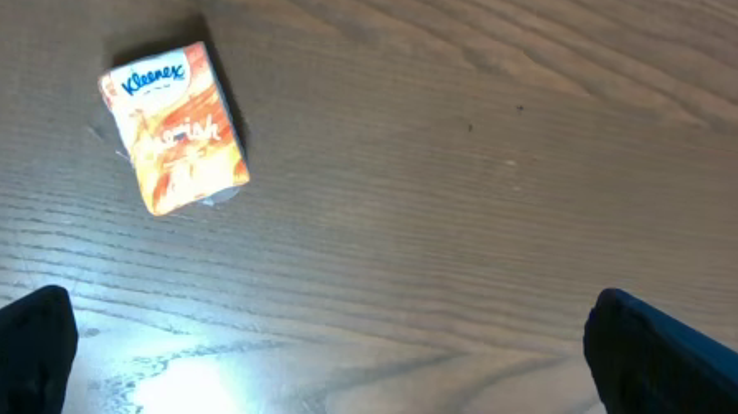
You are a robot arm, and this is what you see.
(1) How much is the width of the small orange tissue pack (centimetres)? Number only.
Solution: 5.2
(2) So how long's the small orange tissue pack (centimetres)? Number only.
Solution: 7.4
